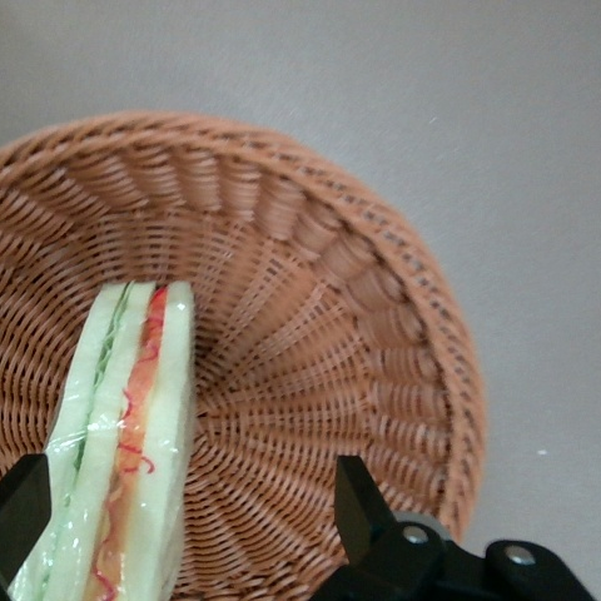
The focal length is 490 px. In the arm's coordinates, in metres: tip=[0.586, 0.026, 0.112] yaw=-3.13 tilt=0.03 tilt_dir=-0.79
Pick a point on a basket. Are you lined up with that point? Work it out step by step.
Basket: pixel (329, 251)
Going straight down, the gripper lands at: (212, 381)
Offset right in the image ≈ 0.057 m
Offset up in the image ≈ 0.068 m
Image right, in the arm's axes = (cos(yaw), sin(yaw)) = (cos(-3.13), sin(-3.13)) = (-1.000, -0.012)
Image up, in the arm's axes = (-sin(yaw), cos(yaw)) = (0.012, -1.000)
Move = offset right × image right + offset up × image up = 0.057 × (-1.000, -0.012) + 0.068 × (0.012, -1.000) = (-0.056, -0.069) m
New position = tip + move = (0.586, 0.026) + (-0.056, -0.069) = (0.530, -0.043) m
Length of the move = √((-0.056)² + (-0.069)²) = 0.089 m
Lined up (within 0.02 m)? 0.089 ≥ 0.02, so no
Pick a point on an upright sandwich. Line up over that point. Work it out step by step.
Upright sandwich: pixel (135, 427)
Going straight down, the gripper lands at: (212, 381)
Offset right in the image ≈ -0.026 m
Offset up in the image ≈ 0.002 m
Image right, in the arm's axes = (cos(yaw), sin(yaw)) = (cos(-3.13), sin(-3.13)) = (-1.000, -0.012)
Image up, in the arm's axes = (-sin(yaw), cos(yaw)) = (0.012, -1.000)
Move = offset right × image right + offset up × image up = -0.026 × (-1.000, -0.012) + 0.002 × (0.012, -1.000) = (0.026, -0.002) m
New position = tip + move = (0.586, 0.026) + (0.026, -0.002) = (0.612, 0.024) m
Length of the move = √(0.026² + (-0.002)²) = 0.026 m
Lined up before moving (within 0.02 m)? 0.026 ≥ 0.02, so no
